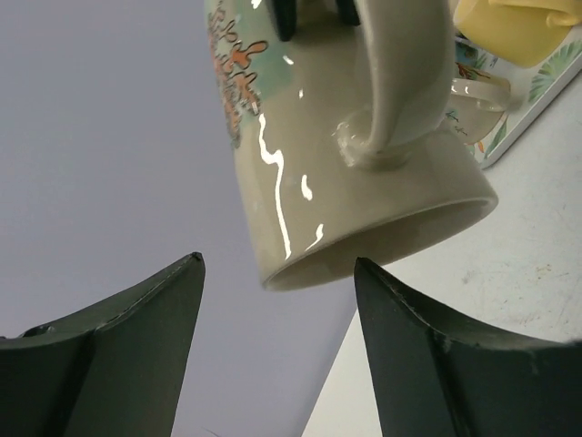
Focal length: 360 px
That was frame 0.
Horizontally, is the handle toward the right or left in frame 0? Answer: right
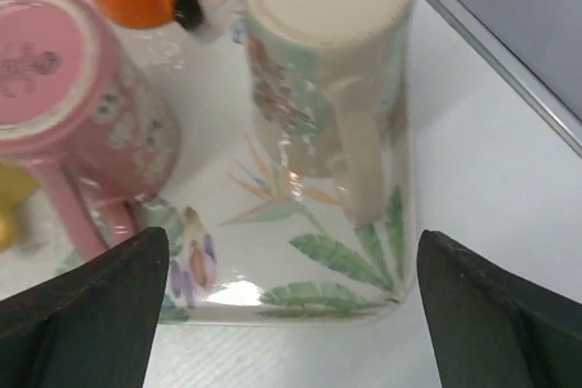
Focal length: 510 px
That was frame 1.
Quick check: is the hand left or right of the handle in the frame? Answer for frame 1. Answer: right
